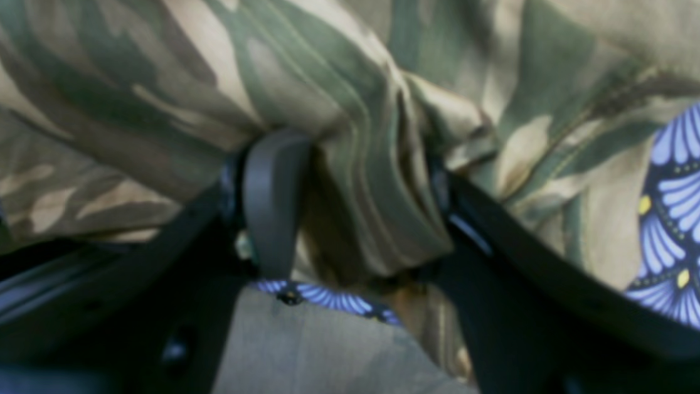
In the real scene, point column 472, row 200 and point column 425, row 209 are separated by 1.1 cm, point to point.
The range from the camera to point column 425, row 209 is 8.5 cm.
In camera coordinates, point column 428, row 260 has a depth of 9.2 cm.
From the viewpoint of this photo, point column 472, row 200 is 8.3 cm away.
